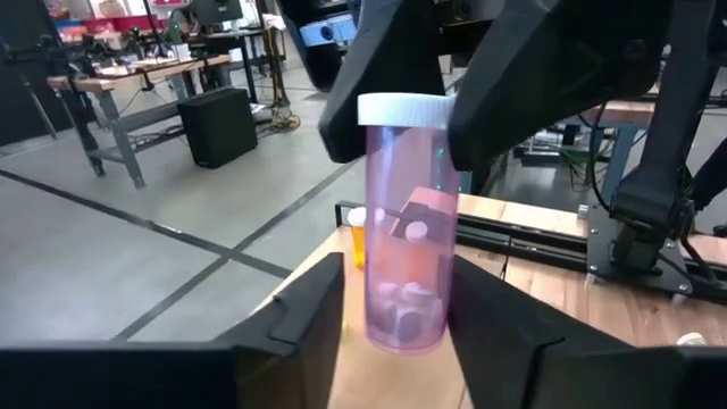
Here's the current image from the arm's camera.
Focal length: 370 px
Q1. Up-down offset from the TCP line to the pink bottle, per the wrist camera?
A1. The gripper's vertical error to the pink bottle, expressed in its own frame, is 2.2 centimeters up.

